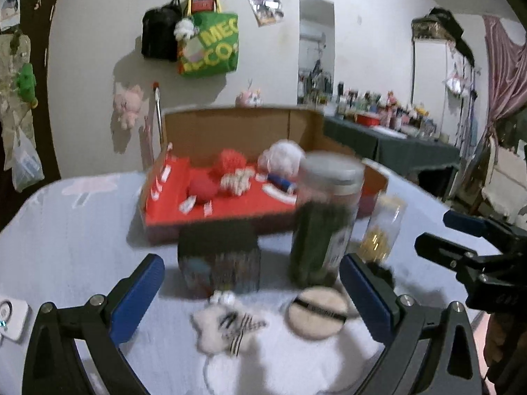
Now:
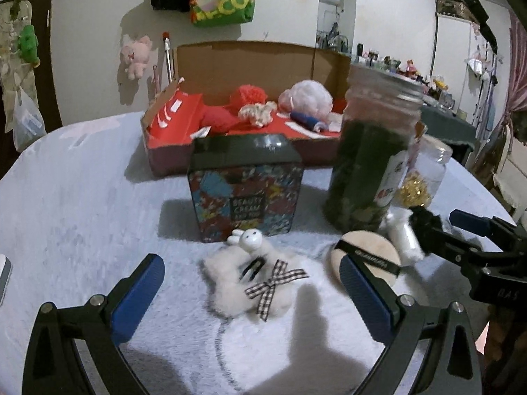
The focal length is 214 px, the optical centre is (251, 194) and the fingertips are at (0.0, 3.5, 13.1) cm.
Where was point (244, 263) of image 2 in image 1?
[222, 317]
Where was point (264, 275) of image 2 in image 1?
[236, 325]
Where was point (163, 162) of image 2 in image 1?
[157, 235]
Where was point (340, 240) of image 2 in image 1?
[297, 297]
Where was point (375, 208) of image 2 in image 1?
[325, 270]
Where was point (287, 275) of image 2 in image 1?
[252, 325]
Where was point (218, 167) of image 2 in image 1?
[198, 254]
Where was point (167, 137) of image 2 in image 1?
[159, 211]
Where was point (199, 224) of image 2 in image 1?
[188, 289]
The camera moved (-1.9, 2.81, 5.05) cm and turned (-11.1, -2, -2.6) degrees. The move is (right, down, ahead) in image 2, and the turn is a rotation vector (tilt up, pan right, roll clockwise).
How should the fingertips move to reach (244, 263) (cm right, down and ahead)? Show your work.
Match in image 1: (222, 317)
Lens distortion: too large to triangulate
Depth ≈ 12.6 cm
Right of the camera = (x - centre x) * depth / focal length = (244 - 251) * 12.6 / 214 = -0.4 cm
Down from the camera = (y - centre y) * depth / focal length = (263 - 194) * 12.6 / 214 = 4.1 cm
From the fingertips = (right, down, depth) - fingertips = (-0.4, 4.1, 12.6) - (0.0, 3.5, 13.1) = (-0.4, 0.6, -0.5) cm
Between the fingers? yes
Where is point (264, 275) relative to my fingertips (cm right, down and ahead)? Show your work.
Match in image 1: (236, 325)
Lens distortion: too large to triangulate
Depth ≈ 11.8 cm
Right of the camera ≈ 0.8 cm
Down from the camera ≈ 4.7 cm
From the fingertips = (right, down, depth) - fingertips = (0.8, 4.7, 11.8) - (0.0, 3.5, 13.1) = (0.8, 1.2, -1.3) cm
Between the fingers? yes
